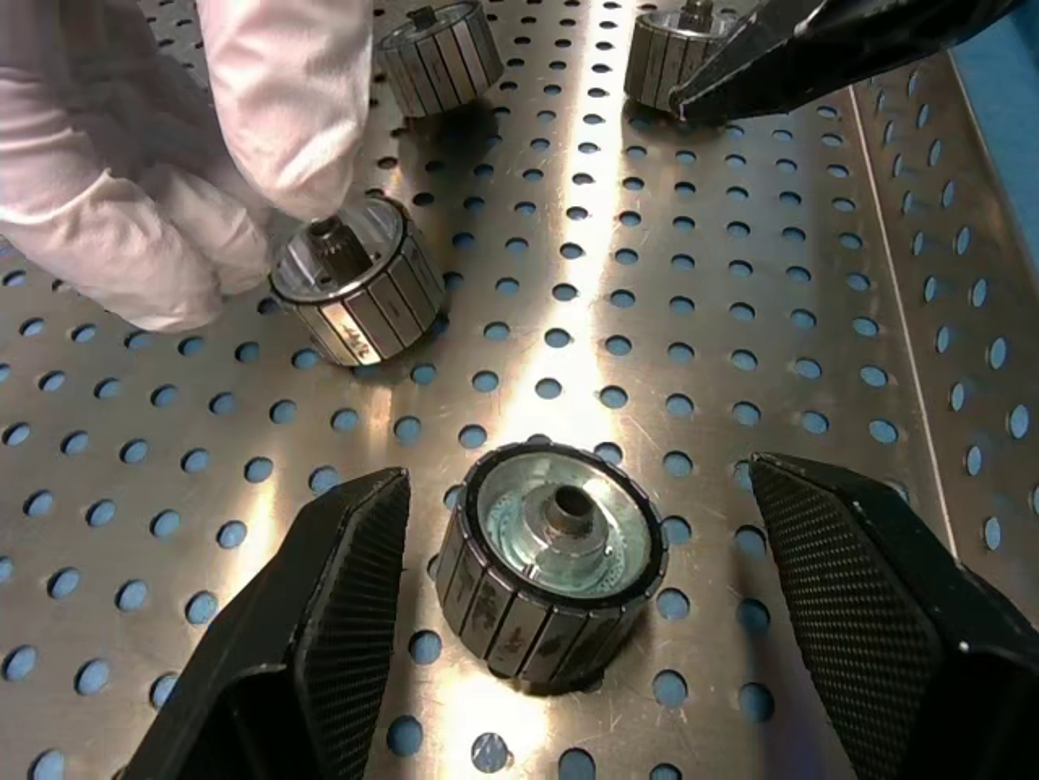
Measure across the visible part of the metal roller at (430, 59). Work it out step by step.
Physical span ≈ 3.3 cm
Endpoints: (388, 75), (493, 37)
Apparent span = √((493 - 388)² + (75 - 37)²) = 112 px
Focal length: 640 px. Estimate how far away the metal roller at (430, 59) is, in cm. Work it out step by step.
Depth = focal length × physical span / apparent span = 640 × 3.3 / 112 = 18.9 cm
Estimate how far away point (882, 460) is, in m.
0.14
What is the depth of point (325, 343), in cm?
14.7
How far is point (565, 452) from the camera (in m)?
0.12
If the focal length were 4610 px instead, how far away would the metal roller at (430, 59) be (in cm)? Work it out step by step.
Depth = focal length × physical span / apparent span = 4610 × 3.3 / 112 = 135.8 cm
